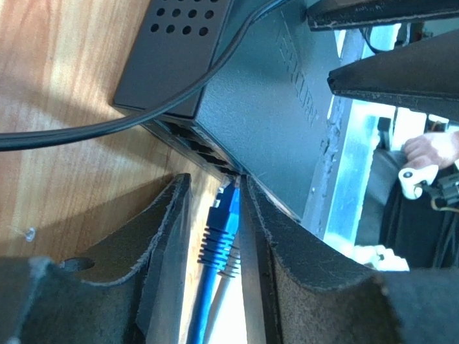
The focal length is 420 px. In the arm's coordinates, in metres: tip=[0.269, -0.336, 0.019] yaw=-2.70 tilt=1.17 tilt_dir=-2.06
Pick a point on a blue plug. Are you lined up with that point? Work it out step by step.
Blue plug: at (220, 225)
Going straight down, the gripper lands at: (185, 182)
Offset right in the image ≈ 0.002 m
Offset up in the image ≈ -0.014 m
Image right, in the arm's axes = (cos(yaw), sin(yaw)) = (cos(-2.70), sin(-2.70)) = (-0.904, -0.427)
Image up, in the arm's axes = (-sin(yaw), cos(yaw)) = (0.427, -0.904)
Move = offset right × image right + offset up × image up = 0.002 × (-0.904, -0.427) + (-0.014) × (0.427, -0.904) = (-0.008, 0.012) m
Target = tip + move = (0.269, -0.336) + (-0.008, 0.012) = (0.261, -0.324) m
Length of the move = √((-0.008)² + 0.012²) = 0.014 m
Lined up (within 0.02 m)? 0.014 < 0.02, so yes
